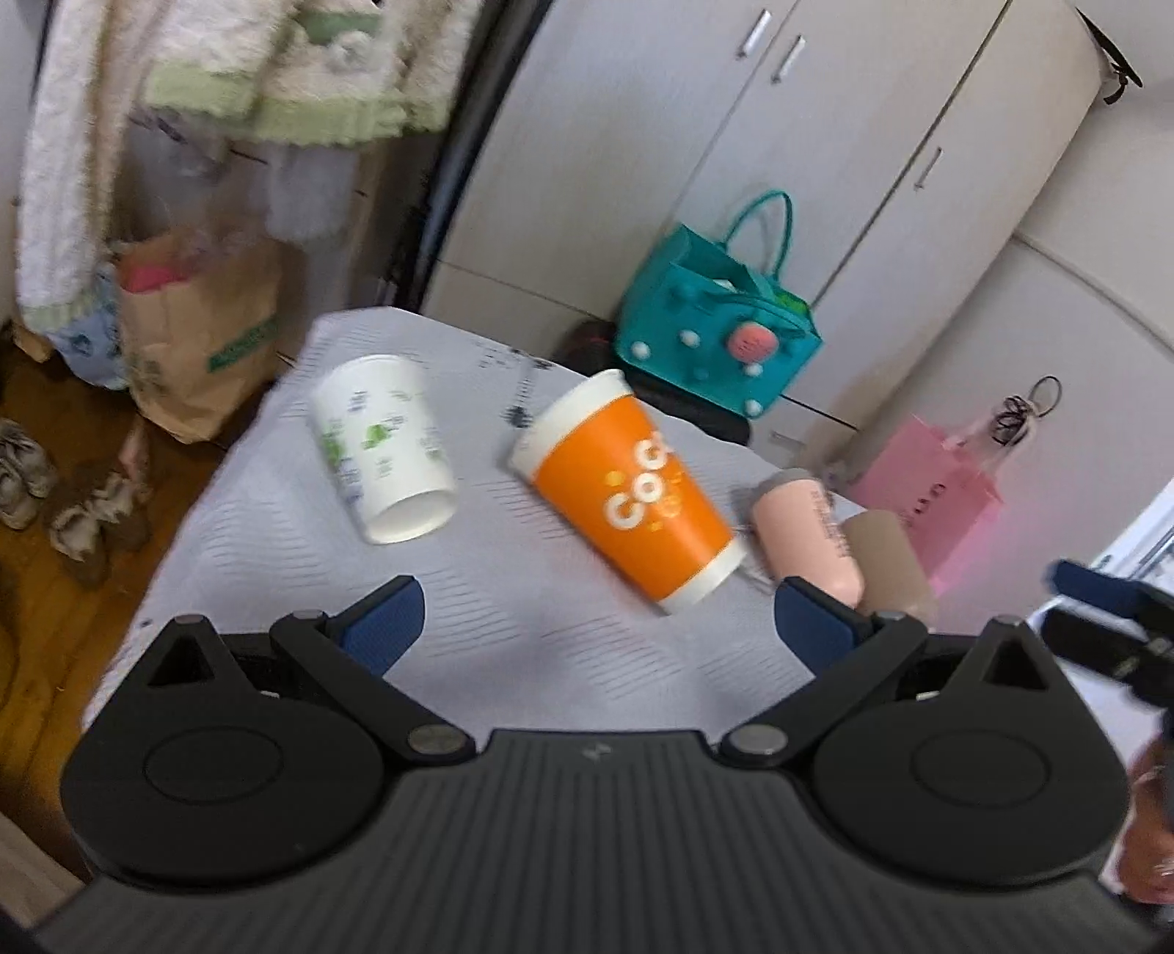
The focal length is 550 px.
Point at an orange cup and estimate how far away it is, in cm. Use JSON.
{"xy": [593, 455], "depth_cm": 30.4}
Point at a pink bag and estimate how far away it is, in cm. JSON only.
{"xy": [927, 478], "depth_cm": 93.2}
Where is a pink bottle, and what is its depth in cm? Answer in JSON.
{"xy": [797, 528], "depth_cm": 38.4}
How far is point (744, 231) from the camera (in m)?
0.879
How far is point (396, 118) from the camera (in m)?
0.527
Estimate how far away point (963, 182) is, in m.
0.805
